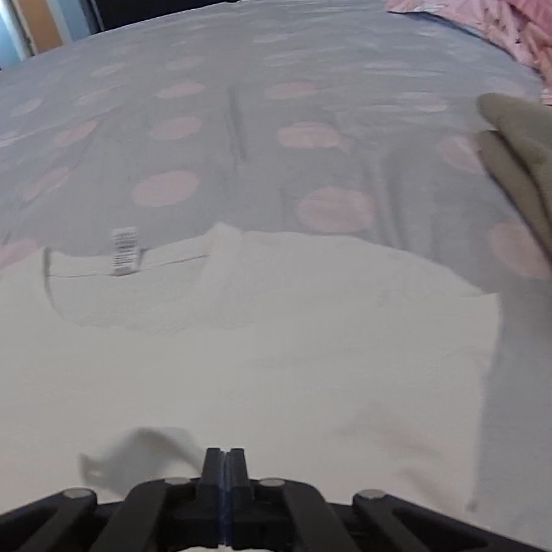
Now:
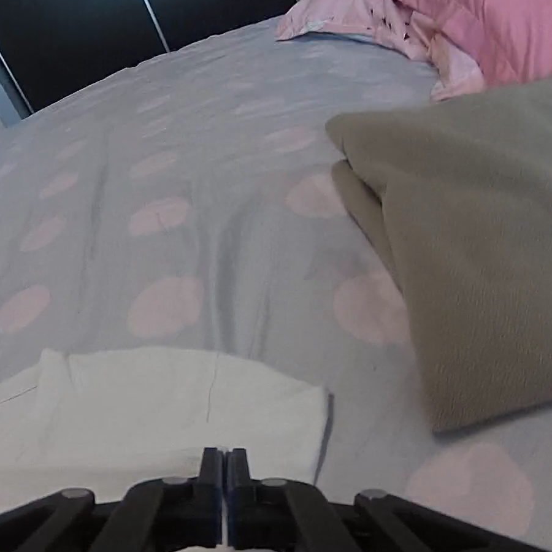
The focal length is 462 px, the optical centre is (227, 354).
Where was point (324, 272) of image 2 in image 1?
[477, 214]
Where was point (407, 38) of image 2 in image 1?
[518, 43]
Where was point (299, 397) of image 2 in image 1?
[478, 299]
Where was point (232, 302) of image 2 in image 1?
[402, 219]
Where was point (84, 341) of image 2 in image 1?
[253, 225]
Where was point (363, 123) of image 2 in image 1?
[518, 106]
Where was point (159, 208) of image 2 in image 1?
[308, 129]
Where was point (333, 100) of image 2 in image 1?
[457, 79]
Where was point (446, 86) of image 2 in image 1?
out of view
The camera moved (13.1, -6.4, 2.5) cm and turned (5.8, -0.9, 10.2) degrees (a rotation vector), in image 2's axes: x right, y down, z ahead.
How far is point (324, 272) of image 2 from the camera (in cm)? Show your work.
In image 1: (477, 214)
Lens distortion: too large to triangulate
Depth ≈ 33.2 cm
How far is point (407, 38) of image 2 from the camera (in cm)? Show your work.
In image 1: (518, 43)
Lens distortion: too large to triangulate
Depth ≈ 57.1 cm
